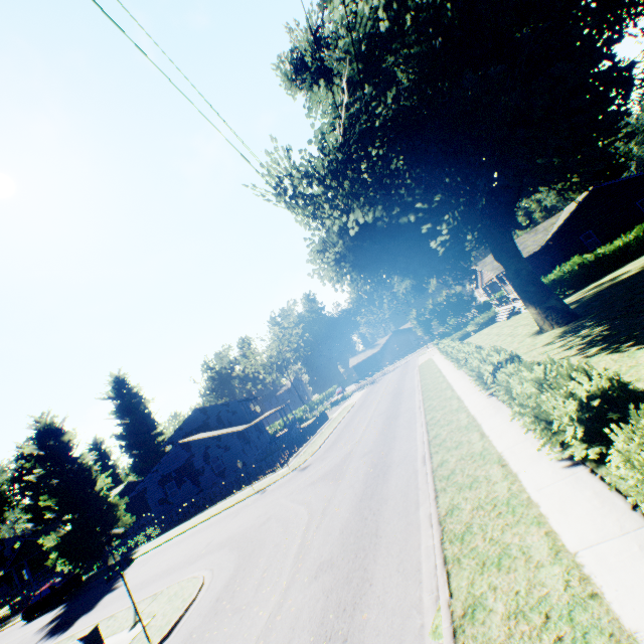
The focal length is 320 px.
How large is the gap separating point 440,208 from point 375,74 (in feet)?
22.8

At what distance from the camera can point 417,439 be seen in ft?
44.9

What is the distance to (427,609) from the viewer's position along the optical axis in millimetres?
5258

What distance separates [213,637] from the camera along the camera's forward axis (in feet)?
26.3

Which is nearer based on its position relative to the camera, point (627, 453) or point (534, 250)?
point (627, 453)

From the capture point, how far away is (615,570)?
4062mm

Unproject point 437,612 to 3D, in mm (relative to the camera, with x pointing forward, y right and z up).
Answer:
(5094, 1823, -4592)

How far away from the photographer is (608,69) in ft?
40.8

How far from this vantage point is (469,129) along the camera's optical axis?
37.4ft

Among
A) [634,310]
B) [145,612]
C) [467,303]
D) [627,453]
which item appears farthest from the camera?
[467,303]

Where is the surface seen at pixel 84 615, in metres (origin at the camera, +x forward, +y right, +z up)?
(17.41, -12.86, -15.86)

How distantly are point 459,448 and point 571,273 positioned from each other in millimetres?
24114

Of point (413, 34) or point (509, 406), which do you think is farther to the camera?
point (413, 34)

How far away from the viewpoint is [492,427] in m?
10.2

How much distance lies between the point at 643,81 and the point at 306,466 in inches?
1292

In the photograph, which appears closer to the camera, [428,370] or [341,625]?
[341,625]

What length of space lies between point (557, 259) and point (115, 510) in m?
49.2

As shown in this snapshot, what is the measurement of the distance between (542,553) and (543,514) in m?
0.90

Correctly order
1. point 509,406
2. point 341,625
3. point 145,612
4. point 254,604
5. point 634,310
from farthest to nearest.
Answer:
point 634,310 > point 145,612 > point 509,406 > point 254,604 > point 341,625

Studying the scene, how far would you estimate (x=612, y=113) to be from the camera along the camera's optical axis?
29.1ft

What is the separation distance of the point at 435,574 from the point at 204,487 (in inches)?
1303

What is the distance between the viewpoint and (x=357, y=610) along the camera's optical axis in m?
6.11

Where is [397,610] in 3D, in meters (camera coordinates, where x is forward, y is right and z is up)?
(5.57, 1.32, -4.99)
